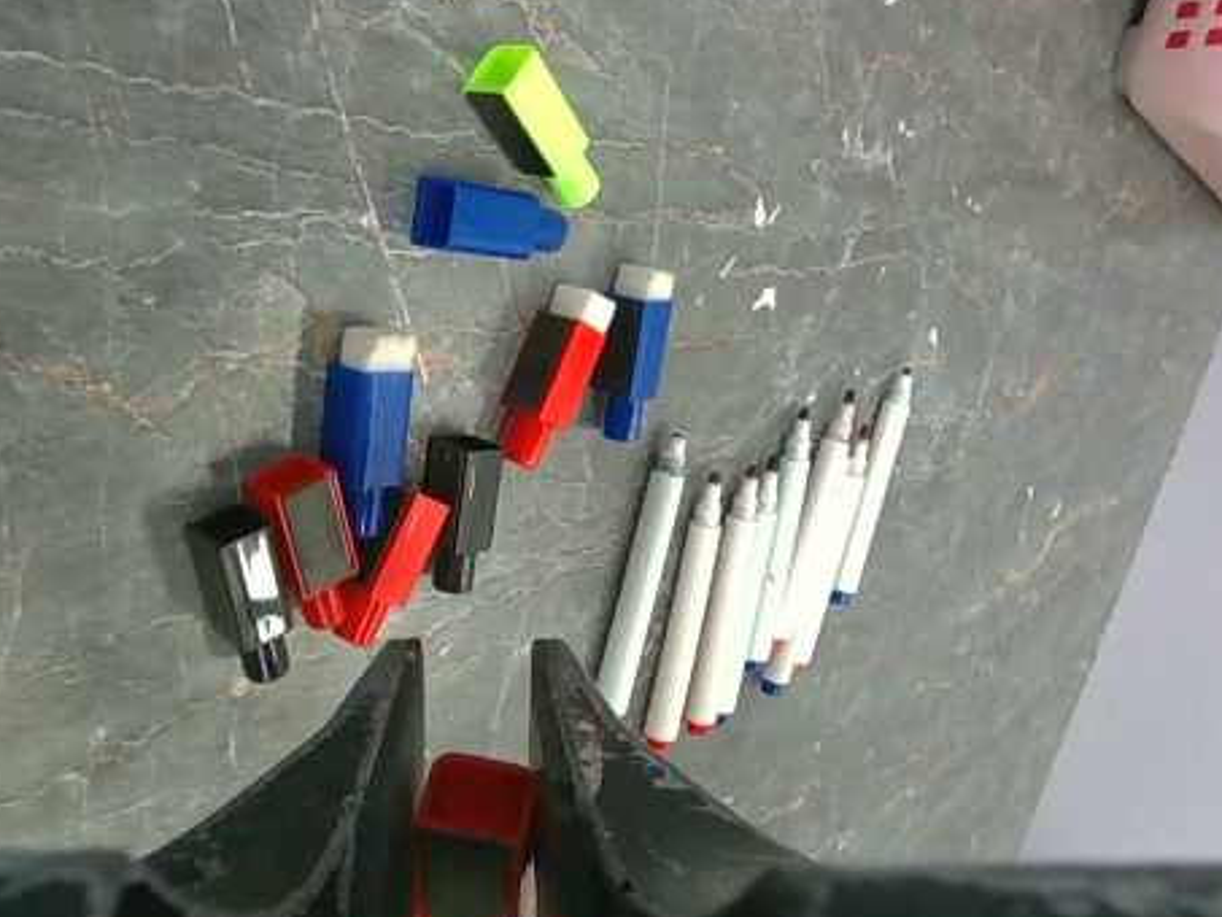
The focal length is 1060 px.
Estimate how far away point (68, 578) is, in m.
0.178
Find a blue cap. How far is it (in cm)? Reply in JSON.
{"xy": [459, 217], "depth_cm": 19.5}
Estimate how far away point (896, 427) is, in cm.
35.6
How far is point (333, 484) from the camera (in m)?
0.194
